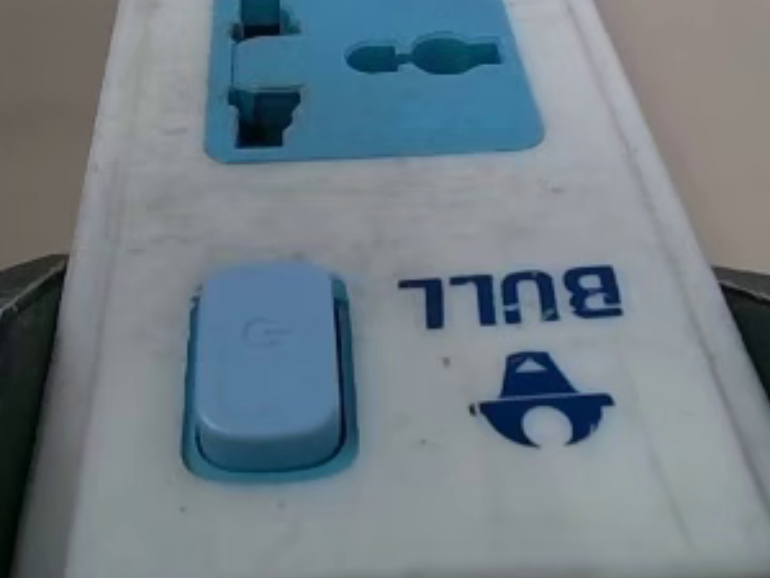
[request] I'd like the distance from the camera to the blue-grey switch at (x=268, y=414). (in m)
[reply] 0.068 metres
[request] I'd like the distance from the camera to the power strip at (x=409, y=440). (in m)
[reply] 0.071 metres
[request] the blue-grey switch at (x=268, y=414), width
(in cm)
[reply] 1.0 centimetres
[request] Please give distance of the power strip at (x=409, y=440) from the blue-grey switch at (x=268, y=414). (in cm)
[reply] 1.0 centimetres
